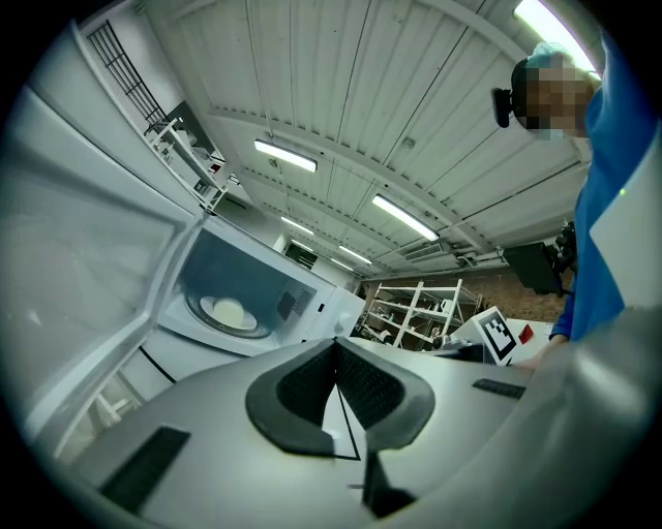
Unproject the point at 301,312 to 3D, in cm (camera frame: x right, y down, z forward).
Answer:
(-7.8, 12.5, 38.2)

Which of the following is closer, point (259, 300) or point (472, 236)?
point (259, 300)

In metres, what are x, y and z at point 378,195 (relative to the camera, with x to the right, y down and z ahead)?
(0.669, -0.995, 2.137)

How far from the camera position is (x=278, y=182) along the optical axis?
3.523 metres

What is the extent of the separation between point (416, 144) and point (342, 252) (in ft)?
10.664

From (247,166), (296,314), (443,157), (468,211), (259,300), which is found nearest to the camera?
(296,314)

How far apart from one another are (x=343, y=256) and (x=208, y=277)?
4.068m

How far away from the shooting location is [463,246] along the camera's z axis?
8.064 feet

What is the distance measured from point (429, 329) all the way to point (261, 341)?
3.649 m

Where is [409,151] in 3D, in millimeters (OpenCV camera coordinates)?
(935, -1371, 1550)

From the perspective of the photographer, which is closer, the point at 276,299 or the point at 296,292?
the point at 296,292

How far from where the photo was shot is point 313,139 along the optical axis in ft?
6.231

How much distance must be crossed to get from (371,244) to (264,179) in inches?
130.39

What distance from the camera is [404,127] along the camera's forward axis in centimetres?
129.4

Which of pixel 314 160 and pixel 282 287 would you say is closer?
pixel 282 287

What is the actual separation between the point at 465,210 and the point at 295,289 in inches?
103.80

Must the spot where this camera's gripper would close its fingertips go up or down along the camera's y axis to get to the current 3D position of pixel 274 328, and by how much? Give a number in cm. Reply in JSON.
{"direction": "down", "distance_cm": 14.3}

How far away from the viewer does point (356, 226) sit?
148.00 inches

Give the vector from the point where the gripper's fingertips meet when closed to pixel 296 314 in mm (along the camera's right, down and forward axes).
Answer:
(-103, 82, 284)

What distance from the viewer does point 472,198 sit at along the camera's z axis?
62.94 inches

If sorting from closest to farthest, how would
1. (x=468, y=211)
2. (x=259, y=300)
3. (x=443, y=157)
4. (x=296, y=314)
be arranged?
(x=296, y=314)
(x=259, y=300)
(x=443, y=157)
(x=468, y=211)

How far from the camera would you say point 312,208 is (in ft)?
12.535

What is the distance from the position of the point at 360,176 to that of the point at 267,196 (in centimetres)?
302.0

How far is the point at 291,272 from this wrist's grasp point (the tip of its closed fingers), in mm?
244

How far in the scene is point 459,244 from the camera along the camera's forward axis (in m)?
2.481

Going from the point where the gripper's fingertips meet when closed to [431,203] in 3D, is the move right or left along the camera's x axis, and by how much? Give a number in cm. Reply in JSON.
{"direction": "right", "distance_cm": 145.1}

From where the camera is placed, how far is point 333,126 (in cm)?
167.5
